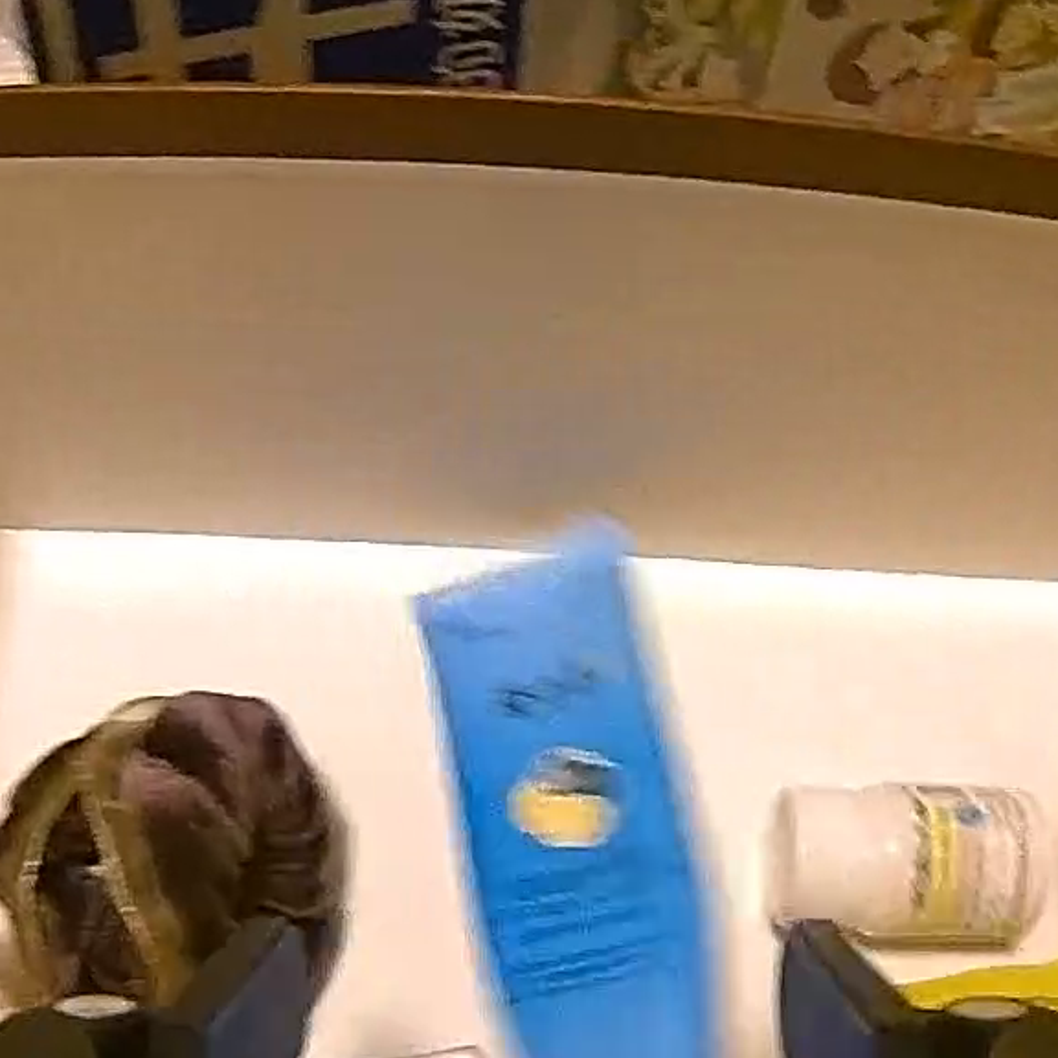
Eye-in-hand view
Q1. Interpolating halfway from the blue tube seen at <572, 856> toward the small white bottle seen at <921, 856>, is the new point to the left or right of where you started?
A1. right

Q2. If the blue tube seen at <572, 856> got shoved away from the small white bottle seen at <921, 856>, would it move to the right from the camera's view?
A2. no

